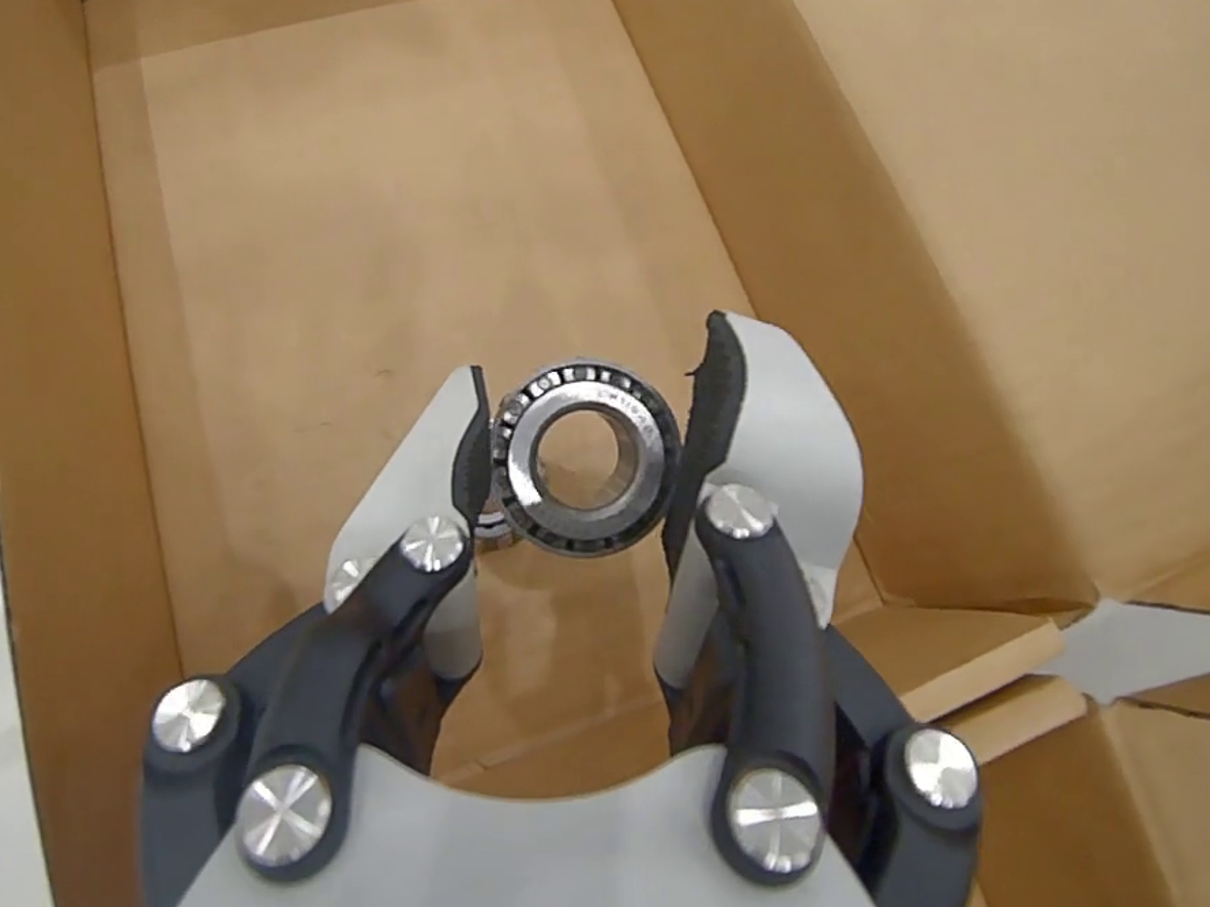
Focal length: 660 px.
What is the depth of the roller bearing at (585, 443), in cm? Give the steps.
Real size ≈ 3.6 cm
Opposite edges: (567, 556), (599, 363)
Apparent size = √((599 - 567)² + (556 - 363)²) = 196 px
Distance from the camera = focal length · real size / apparent size = 660 · 3.6 / 196 = 12.1 cm
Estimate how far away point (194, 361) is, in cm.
20.0
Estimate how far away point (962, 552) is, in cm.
16.3
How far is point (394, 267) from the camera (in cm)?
21.3
